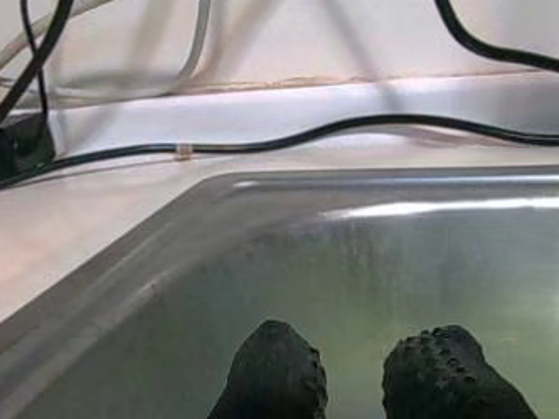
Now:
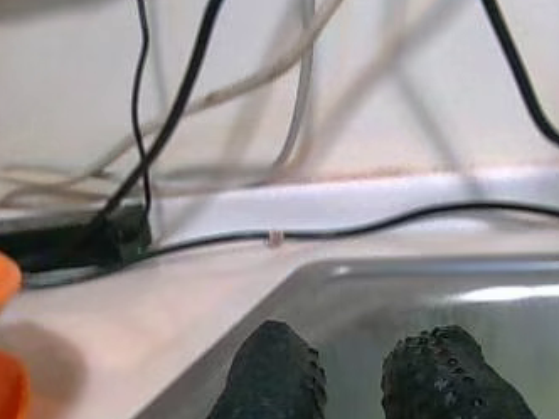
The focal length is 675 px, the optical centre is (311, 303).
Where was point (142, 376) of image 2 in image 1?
[13, 289]
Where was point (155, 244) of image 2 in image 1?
[58, 158]
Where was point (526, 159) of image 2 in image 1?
[444, 70]
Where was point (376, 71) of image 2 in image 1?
out of view
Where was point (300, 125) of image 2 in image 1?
[207, 28]
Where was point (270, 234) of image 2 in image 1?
[178, 148]
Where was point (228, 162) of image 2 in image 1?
[133, 69]
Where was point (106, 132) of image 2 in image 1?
out of view
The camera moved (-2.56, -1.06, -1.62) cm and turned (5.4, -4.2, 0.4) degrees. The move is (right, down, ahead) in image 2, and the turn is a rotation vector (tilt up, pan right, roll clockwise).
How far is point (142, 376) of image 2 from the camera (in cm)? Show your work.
In image 1: (13, 289)
Lens distortion: small
Without the rotation = (13, 289) rotated by (-5.4, 4.2, -0.4) degrees = (70, 354)
Disparity in x = 70 − 142 = -72 px
Pixels from centre = 70 − 311 = -241 px
Depth = (focal length × move right − pixels from centre × move ahead) / disparity = (675 × (-2.56) − (-241) × (-1.62)) / (-72) = (-1728 − 390.42) / (-72) = -2118.42 / (-72) = 29.4 cm
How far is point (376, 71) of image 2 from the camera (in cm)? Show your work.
In image 1: out of view, so can't triangulate
Depth by eye ≈ 42.4 cm
